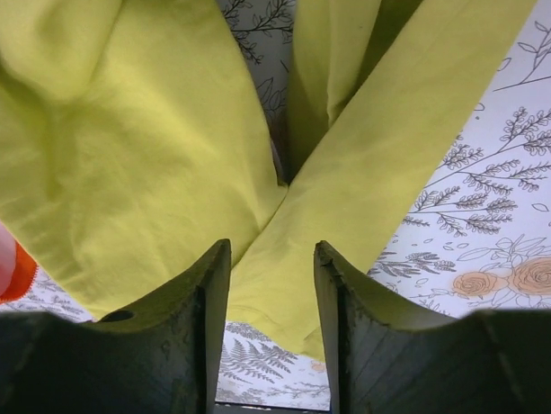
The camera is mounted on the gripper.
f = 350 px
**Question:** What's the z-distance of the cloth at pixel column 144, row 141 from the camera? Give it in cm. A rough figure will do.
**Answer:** Its depth is about 20 cm.

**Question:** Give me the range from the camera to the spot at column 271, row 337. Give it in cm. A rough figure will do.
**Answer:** It's about 29 cm away.

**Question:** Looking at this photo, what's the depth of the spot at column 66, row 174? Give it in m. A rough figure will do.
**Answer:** Maybe 0.20 m.

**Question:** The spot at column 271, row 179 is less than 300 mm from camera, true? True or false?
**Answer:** True.

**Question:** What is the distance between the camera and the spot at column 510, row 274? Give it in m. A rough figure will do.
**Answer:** About 0.23 m from the camera.

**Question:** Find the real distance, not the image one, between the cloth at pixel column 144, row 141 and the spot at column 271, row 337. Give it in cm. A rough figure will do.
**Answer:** Roughly 19 cm in a straight line.

